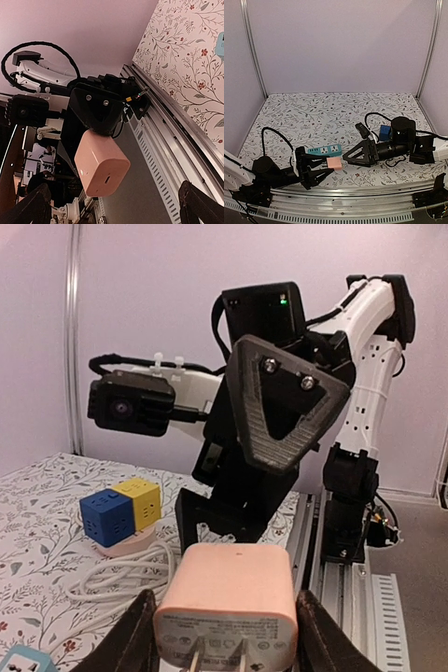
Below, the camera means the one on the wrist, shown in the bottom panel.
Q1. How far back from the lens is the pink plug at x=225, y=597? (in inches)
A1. The camera is 3.2 inches from the pink plug at x=225, y=597.

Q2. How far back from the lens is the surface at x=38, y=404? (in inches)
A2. The camera is 30.7 inches from the surface at x=38, y=404.

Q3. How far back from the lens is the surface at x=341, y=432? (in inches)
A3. The camera is 18.4 inches from the surface at x=341, y=432.

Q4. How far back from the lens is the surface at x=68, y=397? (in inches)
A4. The camera is 34.8 inches from the surface at x=68, y=397.

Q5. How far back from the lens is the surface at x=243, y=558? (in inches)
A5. The camera is 4.1 inches from the surface at x=243, y=558.

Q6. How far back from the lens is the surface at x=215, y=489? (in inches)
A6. The camera is 8.9 inches from the surface at x=215, y=489.

